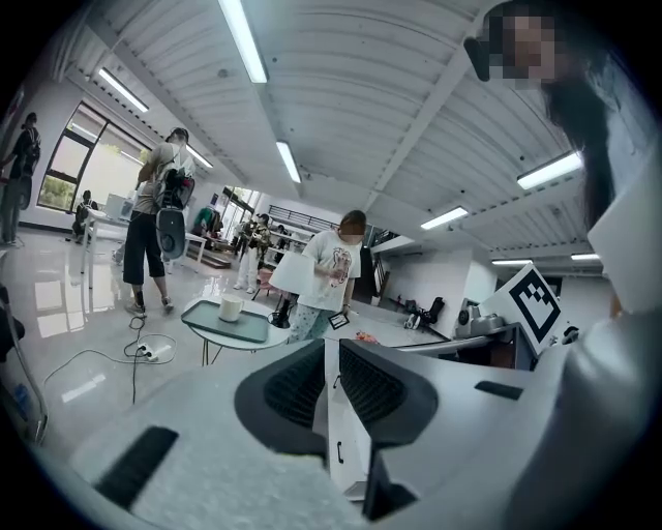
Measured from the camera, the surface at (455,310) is 3589 millimeters away.
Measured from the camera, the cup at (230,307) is 548 millimeters away.
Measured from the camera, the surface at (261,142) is 2346 millimeters away.
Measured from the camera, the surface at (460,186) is 1958 millimeters away.
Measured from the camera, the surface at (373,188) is 2911 millimeters away.
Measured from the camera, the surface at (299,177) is 2836 millimeters away.
